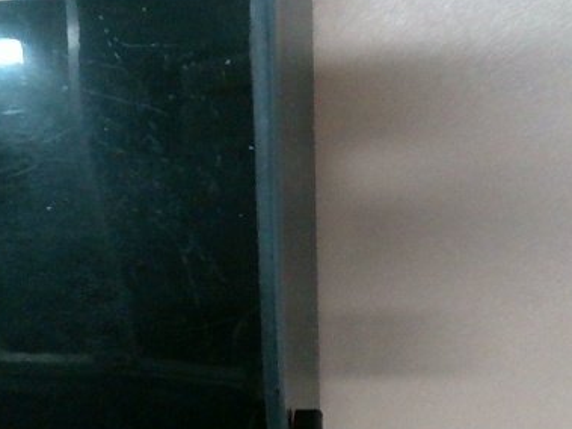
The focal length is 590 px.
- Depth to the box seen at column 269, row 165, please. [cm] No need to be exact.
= 11
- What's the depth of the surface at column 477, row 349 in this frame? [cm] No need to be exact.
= 21
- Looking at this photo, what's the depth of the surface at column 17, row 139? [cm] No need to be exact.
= 22
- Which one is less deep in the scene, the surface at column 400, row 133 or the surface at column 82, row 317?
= surface at column 400, row 133
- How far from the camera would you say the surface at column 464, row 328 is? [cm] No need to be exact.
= 21
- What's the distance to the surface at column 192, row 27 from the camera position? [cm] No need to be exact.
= 20
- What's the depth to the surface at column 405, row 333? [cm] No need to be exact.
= 22
